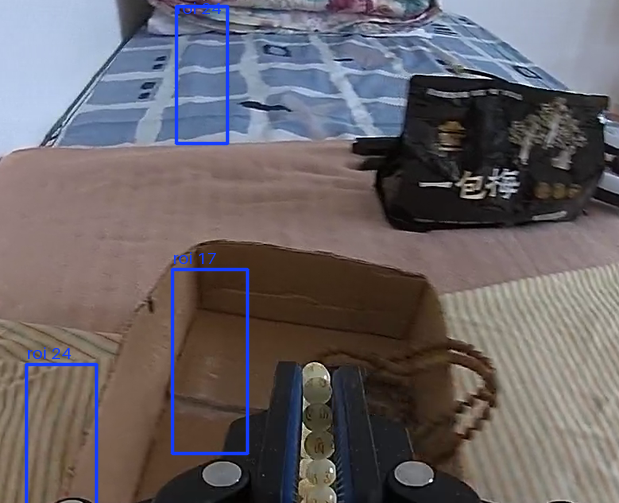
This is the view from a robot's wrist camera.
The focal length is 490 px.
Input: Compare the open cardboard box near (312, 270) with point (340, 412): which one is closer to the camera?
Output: Point (340, 412).
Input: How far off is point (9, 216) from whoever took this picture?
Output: 16.4 inches.
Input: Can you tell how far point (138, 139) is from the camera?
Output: 23.4 inches.
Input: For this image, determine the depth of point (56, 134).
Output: 24.1 inches.
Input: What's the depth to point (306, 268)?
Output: 12.6 inches.
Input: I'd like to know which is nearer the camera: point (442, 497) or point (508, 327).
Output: Point (442, 497).
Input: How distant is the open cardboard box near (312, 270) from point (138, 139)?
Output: 15.2 inches.
